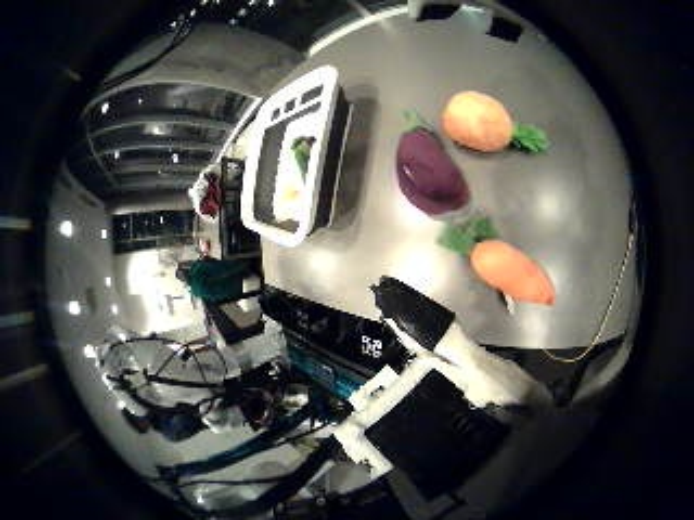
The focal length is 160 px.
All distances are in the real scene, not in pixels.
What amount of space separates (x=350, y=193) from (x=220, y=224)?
4.512ft

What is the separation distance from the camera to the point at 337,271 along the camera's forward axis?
1.293 ft

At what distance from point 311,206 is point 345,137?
193 mm

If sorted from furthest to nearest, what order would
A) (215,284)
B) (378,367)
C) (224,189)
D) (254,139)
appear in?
(215,284)
(224,189)
(254,139)
(378,367)

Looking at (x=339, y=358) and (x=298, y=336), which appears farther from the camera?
(x=298, y=336)

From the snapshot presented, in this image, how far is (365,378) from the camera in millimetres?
305

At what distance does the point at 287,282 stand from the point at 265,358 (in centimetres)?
26.9

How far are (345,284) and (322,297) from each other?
99 millimetres

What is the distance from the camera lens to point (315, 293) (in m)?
0.45

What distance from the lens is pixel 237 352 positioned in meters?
0.39

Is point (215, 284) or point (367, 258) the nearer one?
point (367, 258)

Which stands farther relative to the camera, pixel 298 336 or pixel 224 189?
pixel 224 189

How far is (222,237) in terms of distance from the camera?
3.958 feet

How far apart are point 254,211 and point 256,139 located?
0.22 metres

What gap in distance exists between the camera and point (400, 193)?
0.920 feet

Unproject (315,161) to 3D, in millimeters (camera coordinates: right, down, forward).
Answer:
(-46, -151, 233)

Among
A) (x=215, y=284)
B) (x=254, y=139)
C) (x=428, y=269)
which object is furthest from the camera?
(x=215, y=284)

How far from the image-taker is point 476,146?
159mm

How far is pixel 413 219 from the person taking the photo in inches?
10.72

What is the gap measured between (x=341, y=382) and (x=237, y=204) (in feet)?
9.62

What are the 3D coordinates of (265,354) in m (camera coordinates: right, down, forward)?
(-0.258, 0.319, 0.449)

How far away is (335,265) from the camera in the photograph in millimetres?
396

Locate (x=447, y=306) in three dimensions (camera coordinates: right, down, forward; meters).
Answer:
(0.180, 0.087, 0.247)
